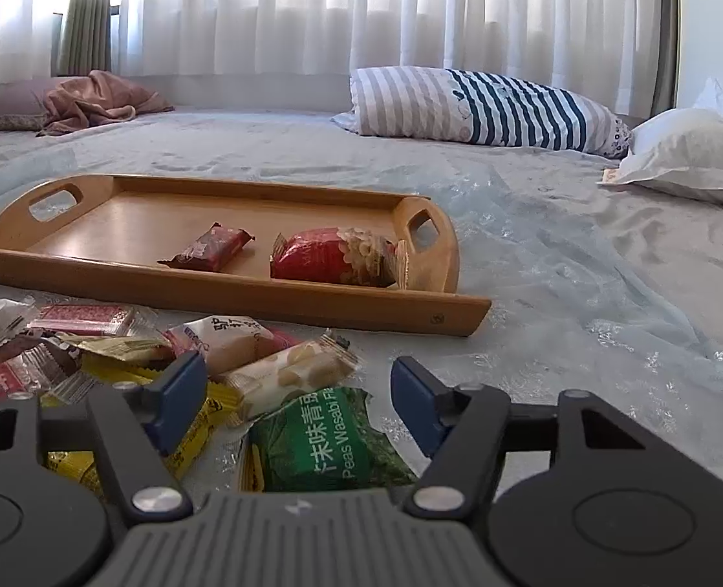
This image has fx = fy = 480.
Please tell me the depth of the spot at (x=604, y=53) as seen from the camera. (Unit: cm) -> roughly 154.3 centimetres
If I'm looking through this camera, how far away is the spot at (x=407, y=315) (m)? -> roughly 0.276 metres
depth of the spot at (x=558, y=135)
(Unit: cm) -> roughly 129.4 centimetres
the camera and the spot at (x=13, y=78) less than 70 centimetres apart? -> no
